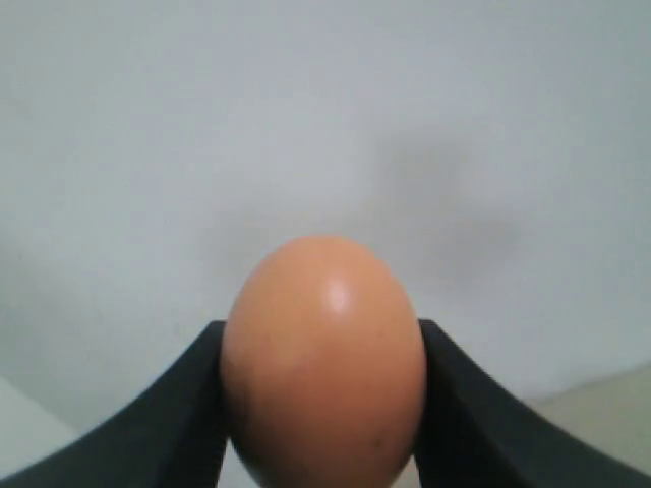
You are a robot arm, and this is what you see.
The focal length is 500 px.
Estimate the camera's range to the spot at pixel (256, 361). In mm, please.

It's 94 mm away.

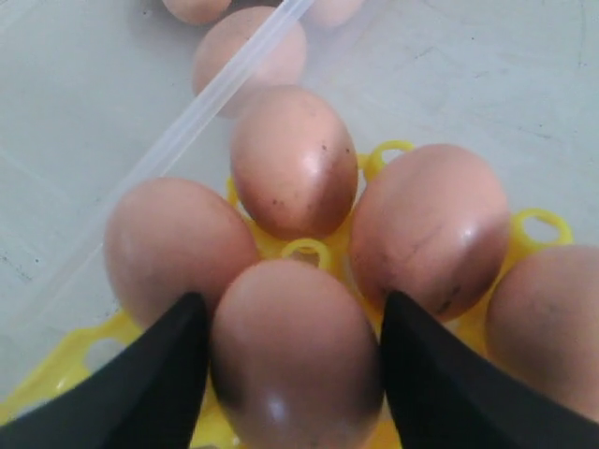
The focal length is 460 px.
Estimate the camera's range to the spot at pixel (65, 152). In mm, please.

It's 240 mm away.

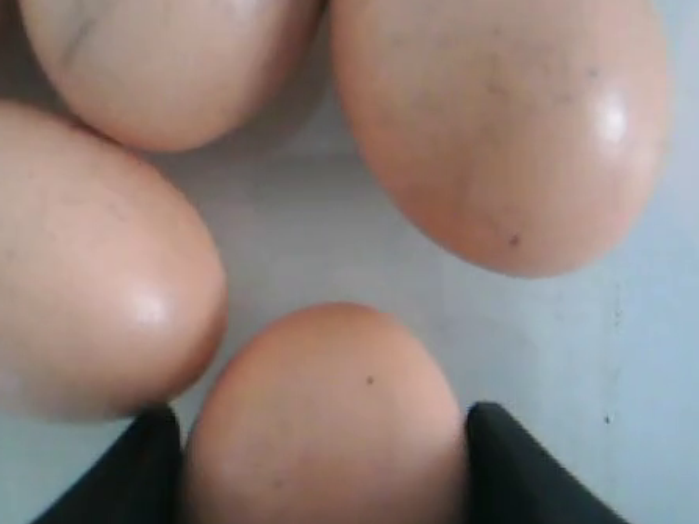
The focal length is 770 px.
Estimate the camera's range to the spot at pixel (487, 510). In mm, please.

It's 104 mm away.

